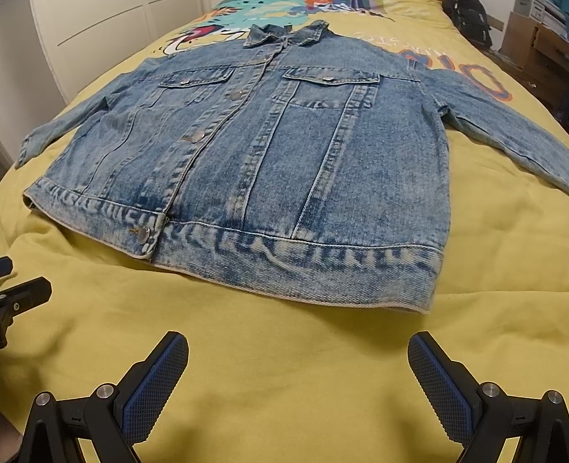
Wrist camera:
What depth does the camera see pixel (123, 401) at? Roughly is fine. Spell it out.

Six centimetres.

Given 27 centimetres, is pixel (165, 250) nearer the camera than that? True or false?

True.

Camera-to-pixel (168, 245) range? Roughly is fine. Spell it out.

Twenty centimetres.

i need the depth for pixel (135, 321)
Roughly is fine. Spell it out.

Seventeen centimetres.

